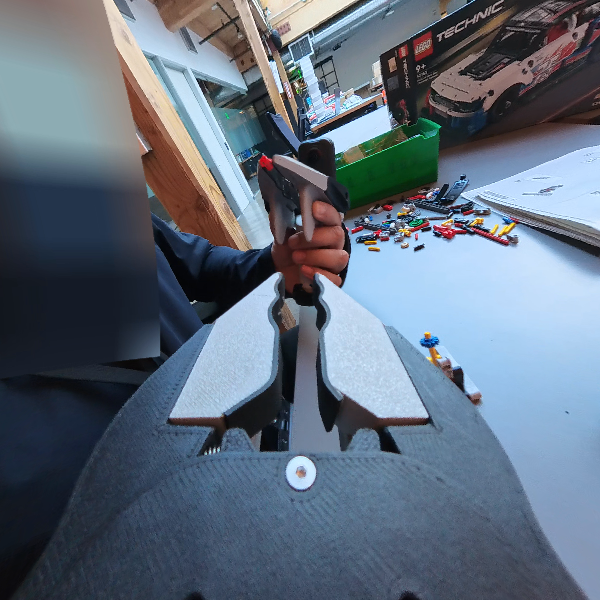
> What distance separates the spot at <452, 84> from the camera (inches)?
Its depth is about 23.9 in.
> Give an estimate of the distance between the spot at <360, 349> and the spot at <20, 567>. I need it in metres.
They're about 0.280 m apart.
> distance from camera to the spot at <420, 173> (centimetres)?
The camera is 54.8 cm from the spot at <420, 173>.
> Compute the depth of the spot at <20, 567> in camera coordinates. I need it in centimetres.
The spot at <20, 567> sits about 17.0 cm away.
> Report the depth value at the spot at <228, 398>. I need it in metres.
Depth: 0.068 m.
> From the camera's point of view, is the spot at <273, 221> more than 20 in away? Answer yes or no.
no
